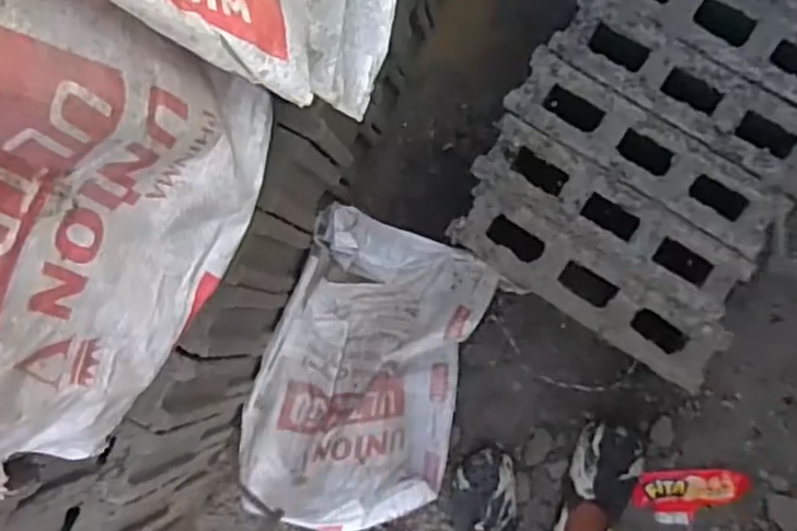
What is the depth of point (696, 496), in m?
1.24
